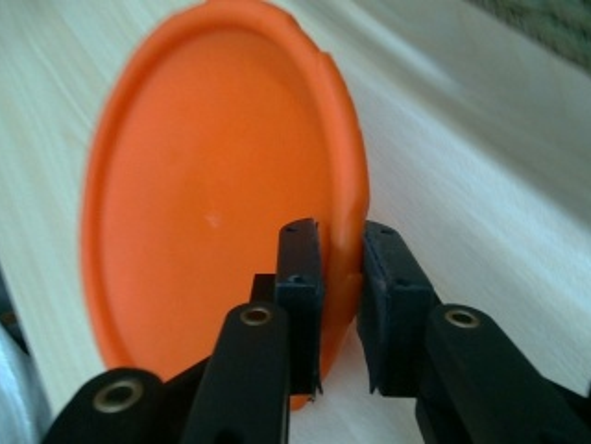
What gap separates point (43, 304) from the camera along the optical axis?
19.9cm

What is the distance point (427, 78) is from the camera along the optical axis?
0.524 ft

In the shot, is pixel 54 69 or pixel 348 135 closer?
pixel 348 135

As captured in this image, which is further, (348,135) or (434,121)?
(434,121)

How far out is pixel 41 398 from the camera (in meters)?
0.268

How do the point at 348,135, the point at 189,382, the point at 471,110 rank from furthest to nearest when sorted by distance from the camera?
the point at 471,110, the point at 348,135, the point at 189,382

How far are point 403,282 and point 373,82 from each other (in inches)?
4.66

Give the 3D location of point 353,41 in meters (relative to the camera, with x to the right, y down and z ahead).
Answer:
(0.026, -0.080, 0.177)

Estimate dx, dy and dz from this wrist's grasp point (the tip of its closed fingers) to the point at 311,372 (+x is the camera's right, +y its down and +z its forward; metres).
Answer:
(-0.006, 0.022, -0.037)

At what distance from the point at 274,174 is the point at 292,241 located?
0.046 m

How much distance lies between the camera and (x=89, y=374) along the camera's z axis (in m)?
0.178

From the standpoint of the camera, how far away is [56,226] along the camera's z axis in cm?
21.0

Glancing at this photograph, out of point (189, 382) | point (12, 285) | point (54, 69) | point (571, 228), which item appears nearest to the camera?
point (189, 382)

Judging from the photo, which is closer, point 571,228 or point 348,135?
point 348,135

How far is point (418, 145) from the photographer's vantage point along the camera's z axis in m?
0.154

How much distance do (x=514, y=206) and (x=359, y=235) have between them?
0.077 metres

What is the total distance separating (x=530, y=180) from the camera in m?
0.137

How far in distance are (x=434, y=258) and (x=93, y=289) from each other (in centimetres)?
14.7

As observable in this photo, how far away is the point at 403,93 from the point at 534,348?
103mm

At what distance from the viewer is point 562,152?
136 mm

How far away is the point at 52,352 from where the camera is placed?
0.189 m

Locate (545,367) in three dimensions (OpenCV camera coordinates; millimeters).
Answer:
(77, 44, 122)

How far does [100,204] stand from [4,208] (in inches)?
3.28

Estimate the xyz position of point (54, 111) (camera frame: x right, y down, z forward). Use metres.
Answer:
(-0.144, -0.066, 0.237)

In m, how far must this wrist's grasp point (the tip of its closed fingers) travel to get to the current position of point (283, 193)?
0.024

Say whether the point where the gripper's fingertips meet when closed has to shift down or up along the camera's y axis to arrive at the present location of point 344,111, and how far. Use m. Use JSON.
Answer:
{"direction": "up", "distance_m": 0.032}

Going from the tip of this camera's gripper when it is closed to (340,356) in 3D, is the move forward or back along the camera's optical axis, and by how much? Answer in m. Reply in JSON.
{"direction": "forward", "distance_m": 0.032}
